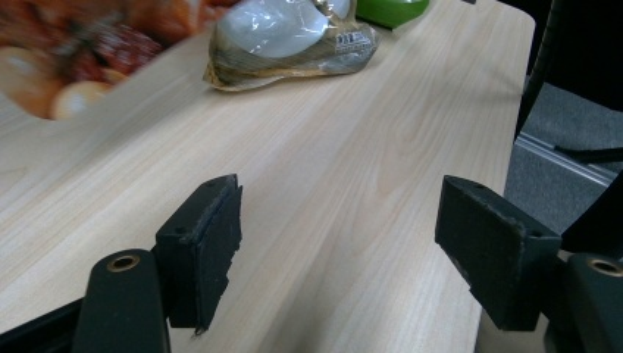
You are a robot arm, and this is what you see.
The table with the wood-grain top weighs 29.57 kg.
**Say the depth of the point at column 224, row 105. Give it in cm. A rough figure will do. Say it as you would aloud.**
twenty-one centimetres

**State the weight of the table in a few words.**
29.57 kg

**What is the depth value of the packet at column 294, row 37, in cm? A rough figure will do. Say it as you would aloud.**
twenty-two centimetres

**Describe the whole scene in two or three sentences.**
Two black gripper fingers reach over a table with a pale wood-grain top. Along the far side are a packet with a food picture in reds and oranges, a shiny clear-and-gold plastic package with something white in it, and part of a green object. Grey carpet is visible on the floor to the right.

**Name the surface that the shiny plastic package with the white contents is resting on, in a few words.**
The pale wooden table

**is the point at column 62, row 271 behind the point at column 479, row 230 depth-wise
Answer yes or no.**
yes

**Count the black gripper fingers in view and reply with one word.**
Two

